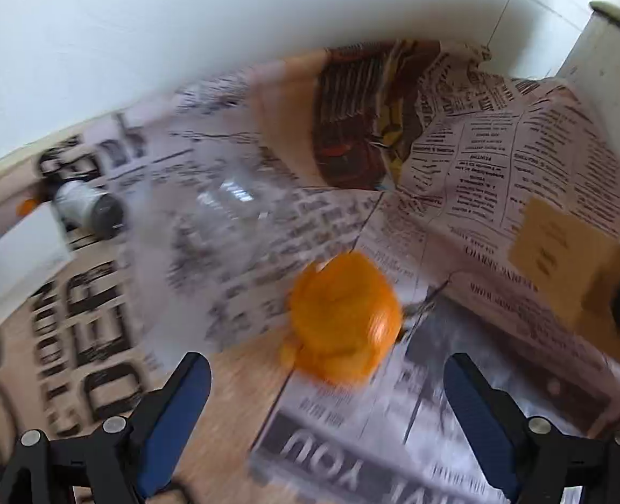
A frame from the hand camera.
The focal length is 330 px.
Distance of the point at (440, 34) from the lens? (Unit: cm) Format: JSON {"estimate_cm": 19.7}
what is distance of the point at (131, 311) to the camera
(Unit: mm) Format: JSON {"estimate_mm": 162}
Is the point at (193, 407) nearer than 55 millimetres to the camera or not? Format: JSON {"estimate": false}
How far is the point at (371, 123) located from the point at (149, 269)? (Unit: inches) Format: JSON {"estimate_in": 6.8}
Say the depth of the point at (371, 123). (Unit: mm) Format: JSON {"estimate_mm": 220}
